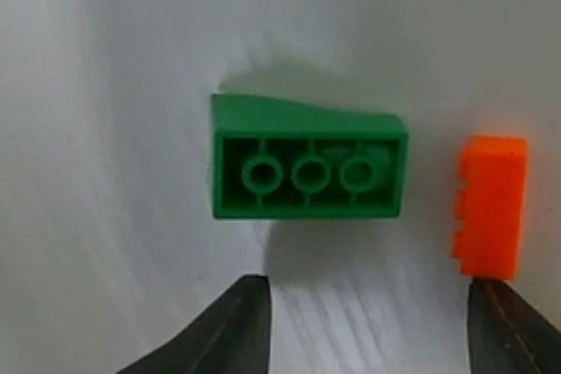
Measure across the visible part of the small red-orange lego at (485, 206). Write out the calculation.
Physical size: about 1.2 cm
Edges: (454, 204), (524, 209)
Size in pixels = sqrt((524 - 454)^2 + (209 - 204)^2) = 70 px
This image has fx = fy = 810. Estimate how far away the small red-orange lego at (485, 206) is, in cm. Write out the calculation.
Distance = focal length * physical size / size in pixels = 810 * 1.2 / 70 = 13.9 cm
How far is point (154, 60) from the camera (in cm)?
14.1
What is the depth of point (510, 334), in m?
0.110
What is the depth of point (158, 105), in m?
0.144
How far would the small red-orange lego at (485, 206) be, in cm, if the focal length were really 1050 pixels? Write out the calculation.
Distance = focal length * physical size / size in pixels = 1050 * 1.2 / 70 = 18.0 cm
